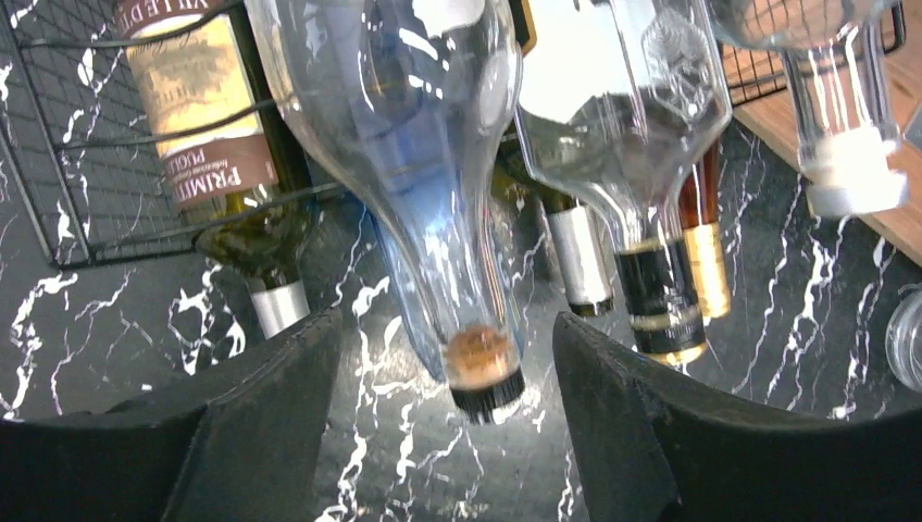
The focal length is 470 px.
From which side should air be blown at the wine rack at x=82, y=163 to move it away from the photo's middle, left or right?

Right.

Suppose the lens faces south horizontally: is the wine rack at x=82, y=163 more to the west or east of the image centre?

East.

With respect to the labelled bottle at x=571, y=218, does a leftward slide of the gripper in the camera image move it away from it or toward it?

Away from it.

